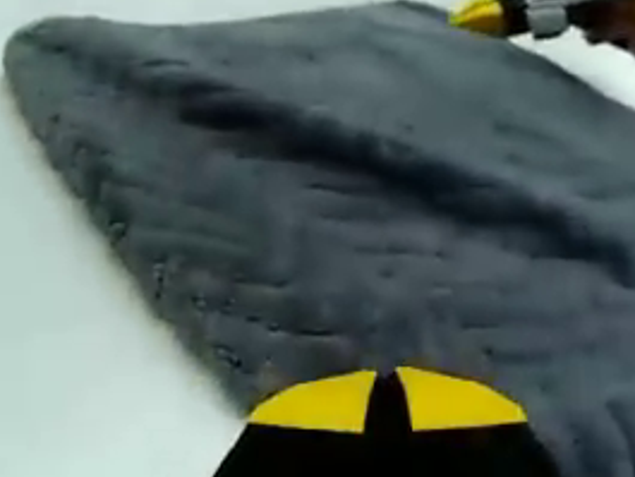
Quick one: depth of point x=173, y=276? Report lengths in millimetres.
141 mm
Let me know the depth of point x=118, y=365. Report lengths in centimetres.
12.3 cm
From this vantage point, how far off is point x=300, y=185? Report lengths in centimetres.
17.6 cm
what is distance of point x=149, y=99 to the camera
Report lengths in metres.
0.191 m
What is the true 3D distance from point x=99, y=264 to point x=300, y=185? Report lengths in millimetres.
74 mm
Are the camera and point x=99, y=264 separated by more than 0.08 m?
Yes
